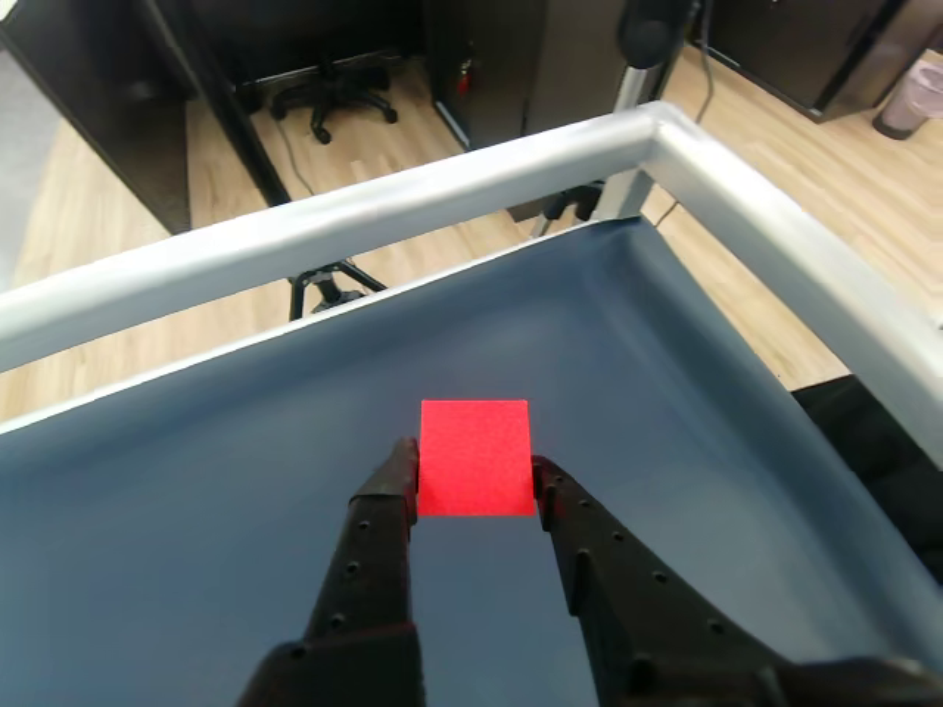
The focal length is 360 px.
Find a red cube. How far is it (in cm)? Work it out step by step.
Position in the image: (475, 457)
Endpoints: (476, 401), (476, 516)
Span in the image = 516 - 401 = 115 px
Physical span ≈ 3.8 cm
Distance = focal length × physical span / span in the image = 360 × 3.8 / 115 = 11.9 cm
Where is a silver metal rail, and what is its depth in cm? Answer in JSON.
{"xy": [486, 176], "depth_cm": 22.4}
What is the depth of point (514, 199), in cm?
24.3
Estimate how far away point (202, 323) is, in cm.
111.7
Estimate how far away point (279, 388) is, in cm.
25.8
